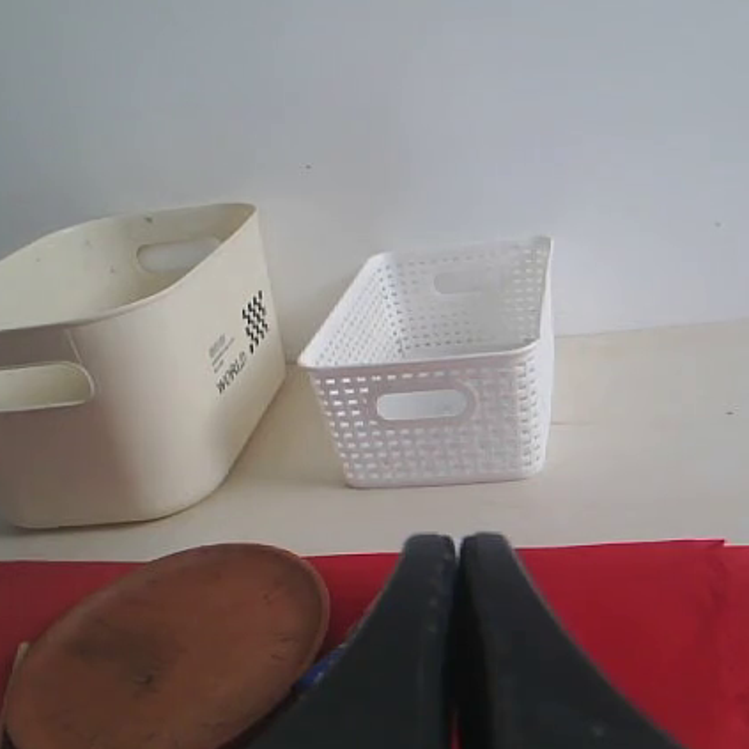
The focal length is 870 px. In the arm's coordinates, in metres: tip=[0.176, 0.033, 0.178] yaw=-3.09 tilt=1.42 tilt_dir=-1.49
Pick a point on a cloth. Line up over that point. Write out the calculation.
Cloth: pixel (686, 638)
Where the gripper would land: below the picture
Error right in the picture ≈ 0.065 m
Error up in the picture ≈ 0.179 m
Picture right, in the arm's axes = (cos(yaw), sin(yaw)) = (cos(-3.09), sin(-3.09)) = (-0.999, -0.052)
Picture up, in the arm's axes = (-sin(yaw), cos(yaw)) = (0.052, -0.999)
Move = error right * picture right + error up * picture up = 0.065 * (-0.999, -0.052) + 0.179 * (0.052, -0.999) = (-0.056, -0.182) m
Goal = tip + move = (0.176, 0.033) + (-0.056, -0.182) = (0.120, -0.149) m
Length of the move = sqrt((-0.056)^2 + (-0.182)^2) = 0.190 m
Already lined up (within 0.02 m)? 0.190 >= 0.02, so no
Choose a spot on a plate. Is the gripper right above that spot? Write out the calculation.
Plate: pixel (174, 657)
Where the gripper would land: below the picture
Error right in the picture ≈ -0.169 m
Error up in the picture ≈ 0.208 m
Picture right, in the arm's axes = (cos(yaw), sin(yaw)) = (cos(-3.09), sin(-3.09)) = (-0.999, -0.052)
Picture up, in the arm's axes = (-sin(yaw), cos(yaw)) = (0.052, -0.999)
Move = error right * picture right + error up * picture up = -0.169 * (-0.999, -0.052) + 0.208 * (0.052, -0.999) = (0.180, -0.199) m
Goal = tip + move = (0.176, 0.033) + (0.180, -0.199) = (0.356, -0.166) m
Length of the move = sqrt(0.180^2 + (-0.199)^2) = 0.268 m
Lined up (within 0.02 m)? 0.268 >= 0.02, so no
